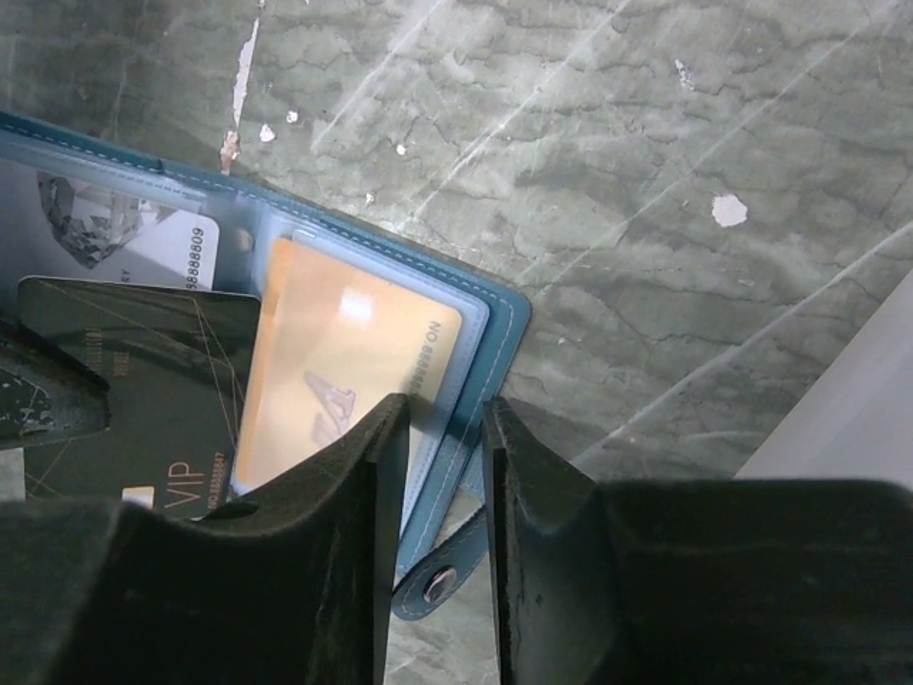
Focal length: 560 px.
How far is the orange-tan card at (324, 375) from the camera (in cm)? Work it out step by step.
Real size: about 5.4 cm
Edges: (253, 362), (436, 397)
Size in the image = sqrt((436 - 253)^2 + (397 - 362)^2) = 186 px
Depth = focal length * real size / size in the image = 560 * 5.4 / 186 = 16.3 cm
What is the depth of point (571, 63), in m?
0.12
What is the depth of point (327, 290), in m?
0.14
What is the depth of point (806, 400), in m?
0.13
